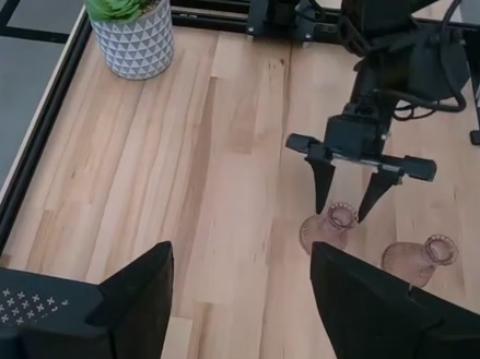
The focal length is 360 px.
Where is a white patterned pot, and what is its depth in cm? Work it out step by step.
Position in the image: (136, 42)
Opposite edges: (104, 54), (172, 34)
Span in pixels = √((172 - 104)² + (54 - 34)²) = 71 px
Real span ≈ 12.0 cm
Depth = focal length · real span / span in pixels = 360 · 12.0 / 71 = 60.8 cm
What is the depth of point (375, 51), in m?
0.398
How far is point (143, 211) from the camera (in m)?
0.540
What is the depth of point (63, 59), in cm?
64.8
